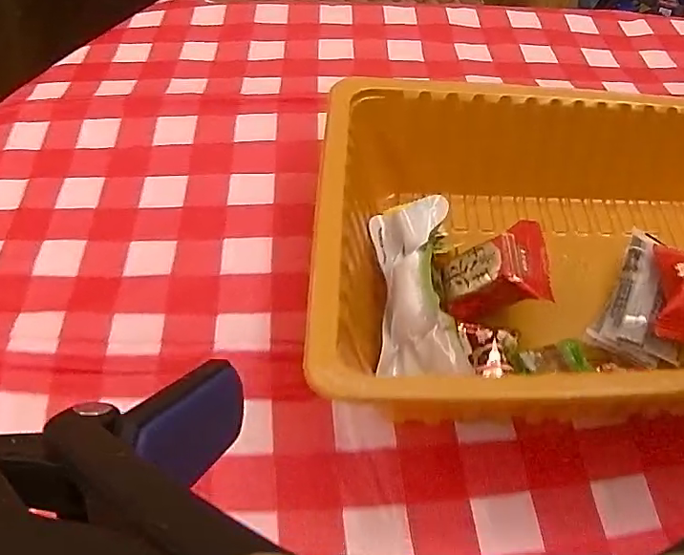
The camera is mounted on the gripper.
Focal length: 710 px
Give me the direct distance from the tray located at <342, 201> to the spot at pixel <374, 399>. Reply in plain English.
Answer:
~10.8 cm
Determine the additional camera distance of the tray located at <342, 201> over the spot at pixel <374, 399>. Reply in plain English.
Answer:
Close to 7.3 cm.
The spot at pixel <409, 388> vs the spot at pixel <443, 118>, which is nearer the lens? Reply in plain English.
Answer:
The spot at pixel <409, 388> is nearer the lens.
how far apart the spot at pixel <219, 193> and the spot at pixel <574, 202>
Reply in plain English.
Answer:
Around 21.8 cm, point to point.
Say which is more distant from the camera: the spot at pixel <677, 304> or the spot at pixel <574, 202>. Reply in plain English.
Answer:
Looks like the spot at pixel <574, 202>.
